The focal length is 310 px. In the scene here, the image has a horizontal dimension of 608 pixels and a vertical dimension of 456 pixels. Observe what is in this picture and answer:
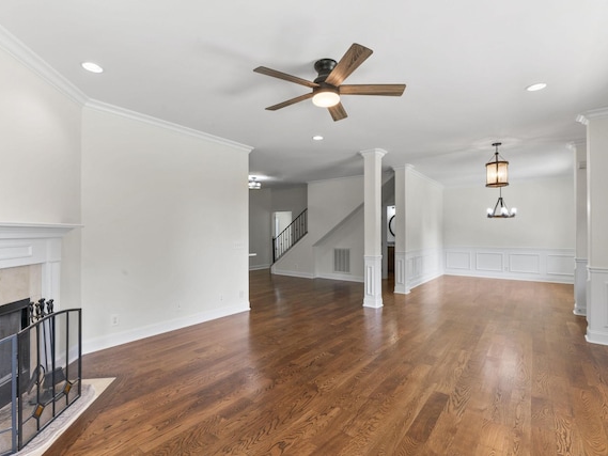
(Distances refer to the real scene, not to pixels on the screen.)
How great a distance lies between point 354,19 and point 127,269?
3508mm

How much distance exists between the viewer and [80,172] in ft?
11.0

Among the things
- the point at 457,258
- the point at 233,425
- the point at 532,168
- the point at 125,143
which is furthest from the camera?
the point at 457,258

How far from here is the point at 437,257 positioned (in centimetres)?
934

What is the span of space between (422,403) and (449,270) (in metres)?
8.08

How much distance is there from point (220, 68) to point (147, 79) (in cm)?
76

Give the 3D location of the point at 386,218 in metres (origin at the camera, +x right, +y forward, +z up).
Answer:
(2.40, 9.20, 0.28)

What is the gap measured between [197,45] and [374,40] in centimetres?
136

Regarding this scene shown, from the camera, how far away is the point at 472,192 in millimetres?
9322

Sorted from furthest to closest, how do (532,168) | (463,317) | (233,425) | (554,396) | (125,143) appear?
(532,168) > (463,317) > (125,143) > (554,396) > (233,425)

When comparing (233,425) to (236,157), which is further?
(236,157)

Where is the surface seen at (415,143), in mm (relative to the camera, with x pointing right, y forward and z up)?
(1831, 5196, 1394)

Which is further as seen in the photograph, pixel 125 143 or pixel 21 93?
pixel 125 143

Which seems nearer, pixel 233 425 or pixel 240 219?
pixel 233 425

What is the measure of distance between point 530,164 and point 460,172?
53.8 inches

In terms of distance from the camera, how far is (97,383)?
9.03 ft

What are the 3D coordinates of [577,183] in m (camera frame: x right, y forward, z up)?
(4.45, 5.15, 0.73)

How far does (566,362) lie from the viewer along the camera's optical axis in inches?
130

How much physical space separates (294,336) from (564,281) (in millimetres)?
7934

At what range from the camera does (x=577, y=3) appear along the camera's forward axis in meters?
2.00

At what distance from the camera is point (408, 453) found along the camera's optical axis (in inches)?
77.1

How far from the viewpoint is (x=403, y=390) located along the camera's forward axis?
2.72 m

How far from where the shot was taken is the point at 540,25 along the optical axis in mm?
2207
